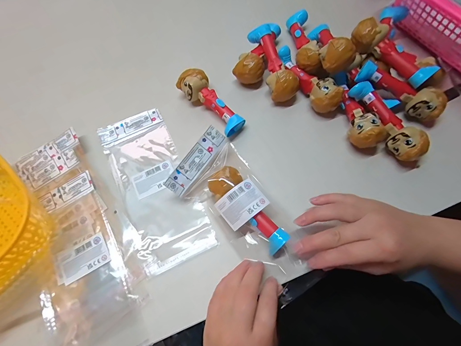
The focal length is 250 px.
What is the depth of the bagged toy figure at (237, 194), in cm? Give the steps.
Opposite edges: (186, 155), (309, 271)
Physical span ≈ 21.3 cm
Span in the image = √((309 - 186)² + (271 - 155)²) = 169 px
Distance from the camera = focal length · physical span / span in the image = 250 · 21.3 / 169 = 31.5 cm
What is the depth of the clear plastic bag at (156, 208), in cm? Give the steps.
Opposite edges: (117, 121), (179, 263)
Physical span ≈ 22.0 cm
Span in the image = √((179 - 117)² + (263 - 121)²) = 155 px
Distance from the camera = focal length · physical span / span in the image = 250 · 22.0 / 155 = 35.5 cm
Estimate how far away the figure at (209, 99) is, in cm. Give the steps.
Opposite edges: (182, 72), (238, 131)
Physical span ≈ 12.4 cm
Span in the image = √((238 - 182)² + (131 - 72)²) = 81 px
Distance from the camera = focal length · physical span / span in the image = 250 · 12.4 / 81 = 38.3 cm
